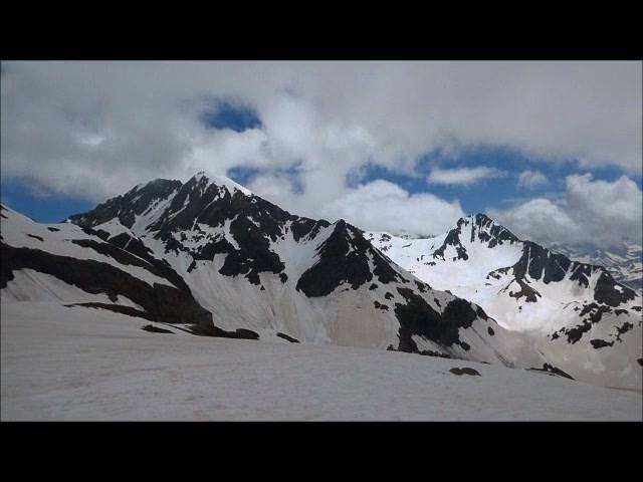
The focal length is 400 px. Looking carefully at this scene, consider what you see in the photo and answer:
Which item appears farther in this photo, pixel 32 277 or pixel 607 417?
pixel 32 277

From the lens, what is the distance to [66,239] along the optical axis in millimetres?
66938

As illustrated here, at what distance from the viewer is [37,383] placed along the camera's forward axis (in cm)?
1116

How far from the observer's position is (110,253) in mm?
76688

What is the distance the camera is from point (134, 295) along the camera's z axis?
2682 inches

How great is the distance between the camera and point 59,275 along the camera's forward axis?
165ft

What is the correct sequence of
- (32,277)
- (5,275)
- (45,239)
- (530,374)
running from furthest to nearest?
(45,239), (32,277), (530,374), (5,275)

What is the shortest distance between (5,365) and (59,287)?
43.2 metres

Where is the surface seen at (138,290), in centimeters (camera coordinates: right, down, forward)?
(-3269, 887, 7075)

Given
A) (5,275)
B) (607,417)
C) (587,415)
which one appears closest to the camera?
(607,417)

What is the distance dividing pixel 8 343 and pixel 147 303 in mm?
64333

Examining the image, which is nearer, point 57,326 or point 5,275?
point 5,275

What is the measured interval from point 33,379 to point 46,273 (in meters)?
41.7

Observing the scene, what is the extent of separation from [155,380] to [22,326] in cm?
501

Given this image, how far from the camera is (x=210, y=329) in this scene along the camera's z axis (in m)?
40.7

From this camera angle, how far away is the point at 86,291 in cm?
5447

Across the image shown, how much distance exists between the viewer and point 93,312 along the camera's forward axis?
26031 millimetres

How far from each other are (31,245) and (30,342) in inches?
1625

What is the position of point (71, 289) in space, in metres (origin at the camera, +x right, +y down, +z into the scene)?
(-32.57, 6.36, 51.78)

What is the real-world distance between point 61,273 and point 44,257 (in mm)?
3940

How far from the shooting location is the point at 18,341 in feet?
40.1

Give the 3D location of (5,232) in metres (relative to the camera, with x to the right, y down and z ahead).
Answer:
(-17.49, -0.47, 21.97)

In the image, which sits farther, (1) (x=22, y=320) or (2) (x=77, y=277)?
(2) (x=77, y=277)
